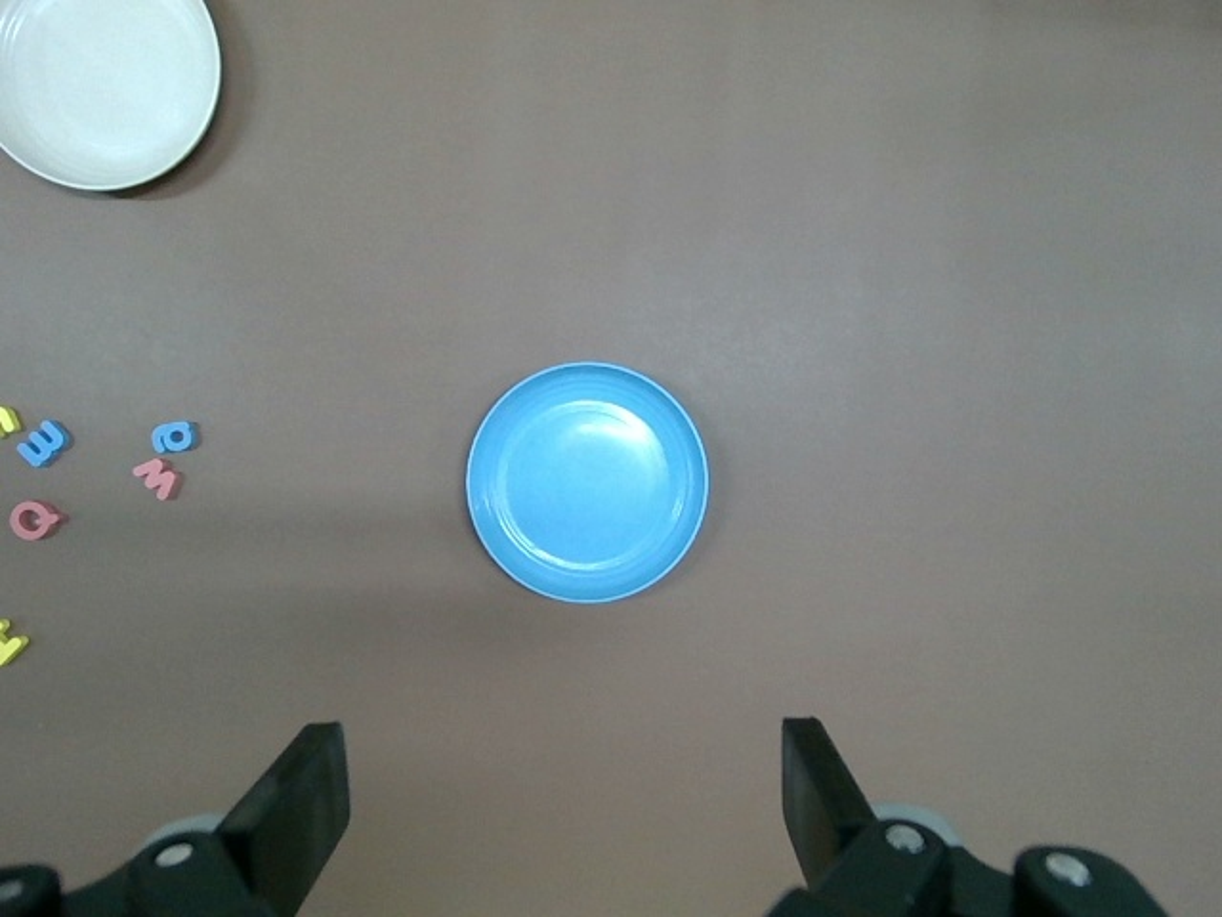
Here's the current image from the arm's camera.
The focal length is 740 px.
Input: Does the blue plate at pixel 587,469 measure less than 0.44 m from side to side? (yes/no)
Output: Yes.
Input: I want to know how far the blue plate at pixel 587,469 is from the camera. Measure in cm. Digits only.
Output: 62.0
